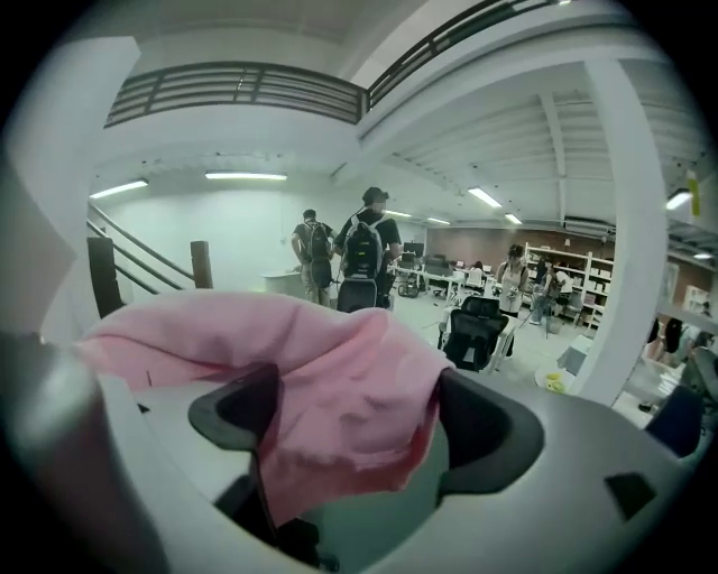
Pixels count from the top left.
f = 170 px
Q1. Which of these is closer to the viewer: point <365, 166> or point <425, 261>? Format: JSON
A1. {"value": "point <365, 166>"}

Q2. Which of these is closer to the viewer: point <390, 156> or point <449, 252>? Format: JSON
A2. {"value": "point <390, 156>"}

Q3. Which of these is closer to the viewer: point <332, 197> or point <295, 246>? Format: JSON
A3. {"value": "point <295, 246>"}

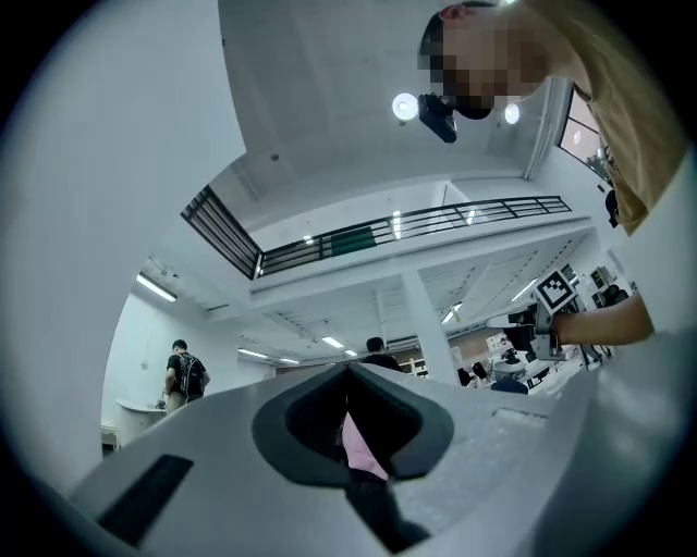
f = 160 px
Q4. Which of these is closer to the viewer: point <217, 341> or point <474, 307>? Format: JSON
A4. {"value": "point <217, 341>"}

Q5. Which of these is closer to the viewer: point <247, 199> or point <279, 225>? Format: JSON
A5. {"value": "point <247, 199>"}

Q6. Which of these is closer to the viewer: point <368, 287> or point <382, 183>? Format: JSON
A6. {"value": "point <368, 287>"}

